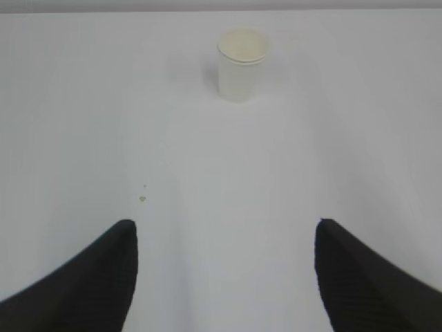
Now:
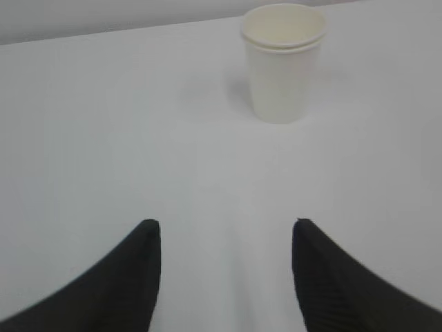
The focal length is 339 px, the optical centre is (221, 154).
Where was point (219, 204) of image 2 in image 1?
[195, 152]
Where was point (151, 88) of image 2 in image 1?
[149, 66]
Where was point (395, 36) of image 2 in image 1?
[322, 45]
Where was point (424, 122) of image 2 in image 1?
[322, 111]
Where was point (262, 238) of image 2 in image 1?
[219, 172]
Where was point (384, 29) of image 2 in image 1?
[316, 38]
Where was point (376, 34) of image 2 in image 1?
[310, 42]
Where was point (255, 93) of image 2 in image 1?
[223, 83]
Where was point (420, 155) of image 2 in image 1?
[315, 132]
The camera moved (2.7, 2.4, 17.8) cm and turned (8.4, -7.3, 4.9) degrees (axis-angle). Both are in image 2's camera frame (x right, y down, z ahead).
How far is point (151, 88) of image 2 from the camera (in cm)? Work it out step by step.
Same point in image 1: (149, 66)
Lens distortion: small
With the camera's turn undone = (149, 66) rotated by (-8.4, 7.3, -4.9) degrees = (190, 123)
Disparity in x = 190 - 151 = 39 px
Pixels from centre = 190 - 221 = -31 px
Depth = (focal length * move right - pixels from centre * move ahead) / disparity = (339 * 2.7 - (-31) * 17.8) / 39 = (915.3 - (-551.8)) / 39 = 1467.1 / 39 = 37.6 cm
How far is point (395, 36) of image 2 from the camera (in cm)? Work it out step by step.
Same point in image 1: (322, 45)
Lens distortion: small
With the camera's turn undone = (322, 45) rotated by (-8.4, 7.3, -4.9) degrees = (358, 84)
Disparity in y = 84 - 36 = 48 px
Pixels from centre = 84 - 154 = -70 px
Depth = (focal length * move down - pixels from centre * move ahead) / disparity = (339 * 2.4 - (-70) * 17.8) / 48 = (813.6 - (-1246)) / 48 = 2059.6 / 48 = 42.9 cm
